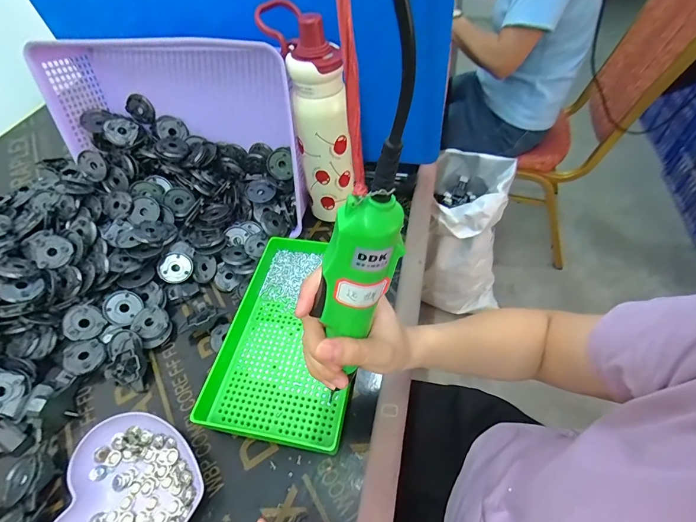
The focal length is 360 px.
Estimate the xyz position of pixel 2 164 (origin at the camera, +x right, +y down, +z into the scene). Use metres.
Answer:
(-0.654, -0.183, 0.689)

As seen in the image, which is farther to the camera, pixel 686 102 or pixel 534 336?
pixel 686 102

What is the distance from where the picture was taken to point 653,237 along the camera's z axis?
121.8cm

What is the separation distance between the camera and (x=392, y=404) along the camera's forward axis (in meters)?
0.374

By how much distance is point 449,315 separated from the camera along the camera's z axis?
1.162m

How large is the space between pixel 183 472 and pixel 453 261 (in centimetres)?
82.5

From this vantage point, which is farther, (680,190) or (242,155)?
(680,190)

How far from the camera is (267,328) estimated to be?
437 millimetres

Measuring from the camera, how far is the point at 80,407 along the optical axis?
40.5 cm

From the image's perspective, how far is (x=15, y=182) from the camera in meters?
0.656

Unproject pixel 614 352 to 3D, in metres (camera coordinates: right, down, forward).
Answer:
(0.224, 0.077, 0.296)

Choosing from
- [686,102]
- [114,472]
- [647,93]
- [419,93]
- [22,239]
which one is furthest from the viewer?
[686,102]

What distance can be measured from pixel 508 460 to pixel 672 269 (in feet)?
3.815

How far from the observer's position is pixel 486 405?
0.526 meters

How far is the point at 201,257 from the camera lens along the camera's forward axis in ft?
1.655

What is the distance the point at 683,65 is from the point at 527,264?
0.711m

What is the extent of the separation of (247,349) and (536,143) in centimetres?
97.1

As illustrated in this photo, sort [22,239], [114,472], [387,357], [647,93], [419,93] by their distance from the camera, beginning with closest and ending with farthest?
[387,357] → [114,472] → [22,239] → [419,93] → [647,93]

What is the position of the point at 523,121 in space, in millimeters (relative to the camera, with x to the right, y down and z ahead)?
(468, -373, 947)

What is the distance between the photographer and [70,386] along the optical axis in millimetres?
405

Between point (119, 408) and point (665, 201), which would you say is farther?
point (665, 201)

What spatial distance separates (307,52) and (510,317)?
0.363 m

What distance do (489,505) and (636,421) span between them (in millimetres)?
189
